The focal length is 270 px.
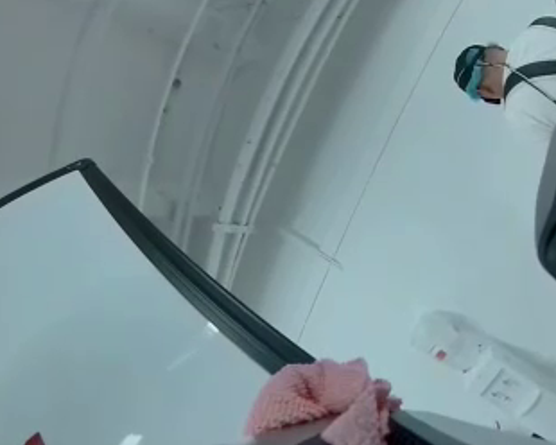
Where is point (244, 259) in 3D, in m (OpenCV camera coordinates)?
(-0.391, 0.419, 3.236)

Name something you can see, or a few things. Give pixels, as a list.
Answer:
- cloth [336, 417]

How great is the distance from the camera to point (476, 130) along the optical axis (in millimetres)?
1633

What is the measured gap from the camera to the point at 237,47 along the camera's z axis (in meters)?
2.199

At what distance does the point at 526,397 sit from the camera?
104.4 centimetres

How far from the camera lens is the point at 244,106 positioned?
2.767 m

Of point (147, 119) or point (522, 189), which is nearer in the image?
point (522, 189)

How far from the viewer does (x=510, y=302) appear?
141.7cm

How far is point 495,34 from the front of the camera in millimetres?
1507

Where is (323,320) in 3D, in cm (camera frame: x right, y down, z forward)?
(41.5, 94.5, 250.9)

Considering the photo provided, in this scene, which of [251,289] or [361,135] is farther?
[251,289]

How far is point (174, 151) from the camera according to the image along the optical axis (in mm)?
2868

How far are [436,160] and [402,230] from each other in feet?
2.010

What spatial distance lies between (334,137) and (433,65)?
1.030 meters

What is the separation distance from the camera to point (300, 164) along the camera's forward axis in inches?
106.01

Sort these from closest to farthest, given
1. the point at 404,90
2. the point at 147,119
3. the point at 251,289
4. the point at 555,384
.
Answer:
the point at 555,384 < the point at 404,90 < the point at 147,119 < the point at 251,289

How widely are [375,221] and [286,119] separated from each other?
1.095 meters

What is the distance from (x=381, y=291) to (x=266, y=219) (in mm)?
1446
